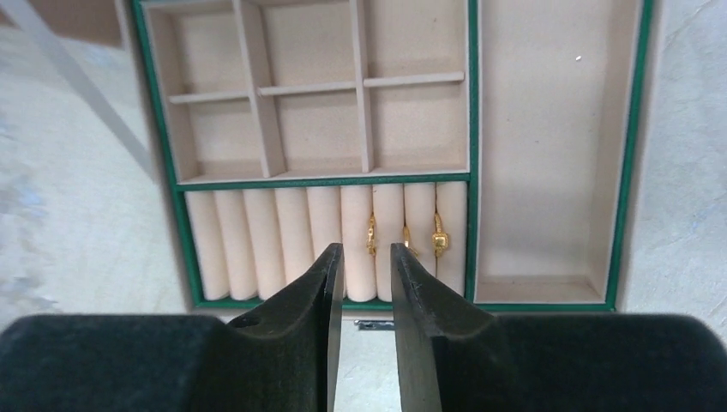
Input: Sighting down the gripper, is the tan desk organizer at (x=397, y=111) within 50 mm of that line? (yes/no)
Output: Yes
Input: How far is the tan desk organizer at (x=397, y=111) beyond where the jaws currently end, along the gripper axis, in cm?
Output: Approximately 6.7 cm
